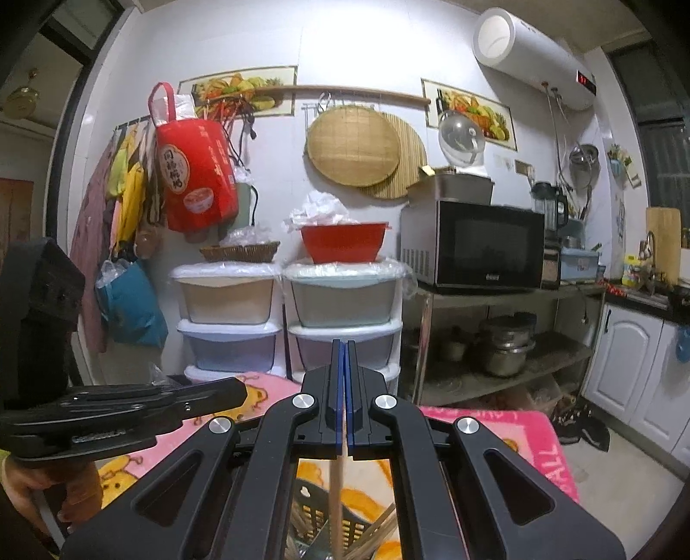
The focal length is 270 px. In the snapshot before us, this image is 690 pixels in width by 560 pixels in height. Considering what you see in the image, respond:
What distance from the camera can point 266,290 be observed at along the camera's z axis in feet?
2.454

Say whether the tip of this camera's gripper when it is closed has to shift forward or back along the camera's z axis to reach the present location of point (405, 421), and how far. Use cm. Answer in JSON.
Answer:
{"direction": "back", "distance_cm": 5.9}

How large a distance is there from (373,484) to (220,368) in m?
0.610

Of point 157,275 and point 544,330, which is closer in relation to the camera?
point 157,275

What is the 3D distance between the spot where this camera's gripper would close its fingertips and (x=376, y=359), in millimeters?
709

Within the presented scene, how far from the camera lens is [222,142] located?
0.797m

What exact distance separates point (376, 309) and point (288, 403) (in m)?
0.681

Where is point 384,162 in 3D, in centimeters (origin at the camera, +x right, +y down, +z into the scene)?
(16.8, -48.2, 96.9)

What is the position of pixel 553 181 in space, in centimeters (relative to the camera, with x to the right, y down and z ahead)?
(128.3, -61.8, 113.1)

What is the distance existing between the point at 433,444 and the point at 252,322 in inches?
29.38

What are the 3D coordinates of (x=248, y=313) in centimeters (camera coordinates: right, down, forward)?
(-27.4, 8.9, 73.6)

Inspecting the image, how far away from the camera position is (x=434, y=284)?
75.5 cm

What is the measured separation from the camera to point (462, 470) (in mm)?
54

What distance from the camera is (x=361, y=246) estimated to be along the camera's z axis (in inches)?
29.75

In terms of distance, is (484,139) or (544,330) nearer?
(484,139)

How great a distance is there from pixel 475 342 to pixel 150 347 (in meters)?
1.412

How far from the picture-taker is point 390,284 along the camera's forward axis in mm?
741

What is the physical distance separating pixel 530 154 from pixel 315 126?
3.936ft

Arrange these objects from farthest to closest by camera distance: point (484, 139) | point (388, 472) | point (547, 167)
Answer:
point (547, 167) → point (484, 139) → point (388, 472)

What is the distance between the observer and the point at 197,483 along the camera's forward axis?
4.3 centimetres

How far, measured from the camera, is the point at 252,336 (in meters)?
0.712

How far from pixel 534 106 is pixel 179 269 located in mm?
2021

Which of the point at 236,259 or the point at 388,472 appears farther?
the point at 236,259

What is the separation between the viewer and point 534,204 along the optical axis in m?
0.882

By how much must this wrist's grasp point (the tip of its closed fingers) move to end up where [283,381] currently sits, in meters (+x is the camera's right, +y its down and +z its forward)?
(-0.157, 0.224, 0.529)

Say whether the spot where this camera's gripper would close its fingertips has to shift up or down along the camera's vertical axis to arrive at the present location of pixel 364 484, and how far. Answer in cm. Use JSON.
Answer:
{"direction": "down", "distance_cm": 28.6}

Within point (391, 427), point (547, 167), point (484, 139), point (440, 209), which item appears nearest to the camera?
point (391, 427)
